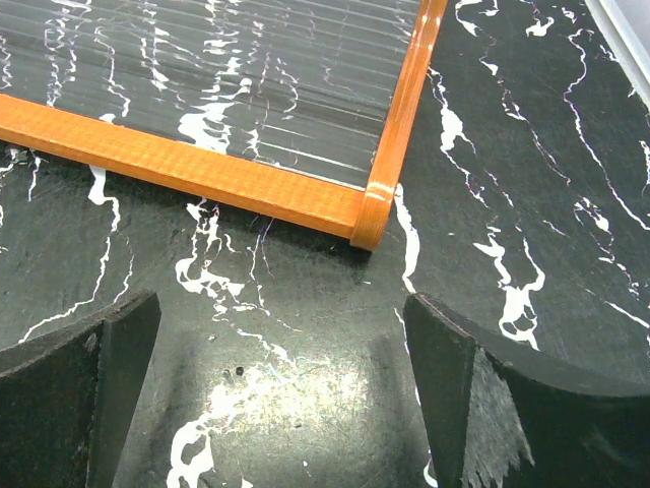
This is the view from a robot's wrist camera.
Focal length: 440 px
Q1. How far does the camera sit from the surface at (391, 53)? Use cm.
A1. Around 25.0 cm.

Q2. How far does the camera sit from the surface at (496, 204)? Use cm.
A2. Around 21.4 cm.

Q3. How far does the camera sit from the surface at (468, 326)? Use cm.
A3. Around 10.9 cm.

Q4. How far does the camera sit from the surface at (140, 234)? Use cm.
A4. Around 19.4 cm.

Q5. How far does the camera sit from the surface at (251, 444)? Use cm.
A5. Around 16.0 cm.

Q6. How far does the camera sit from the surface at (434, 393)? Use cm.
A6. Around 12.0 cm.

